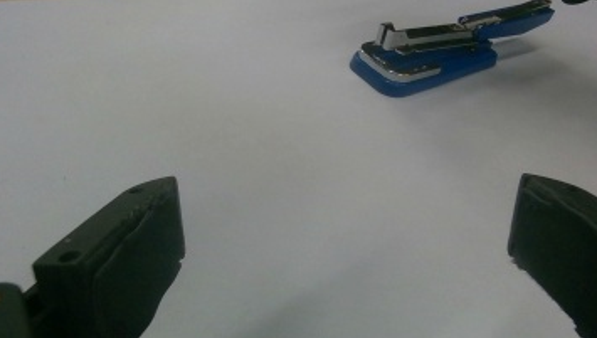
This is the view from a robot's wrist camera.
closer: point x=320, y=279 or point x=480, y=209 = point x=320, y=279
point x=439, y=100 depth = 0.27 meters
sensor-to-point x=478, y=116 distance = 0.26 meters
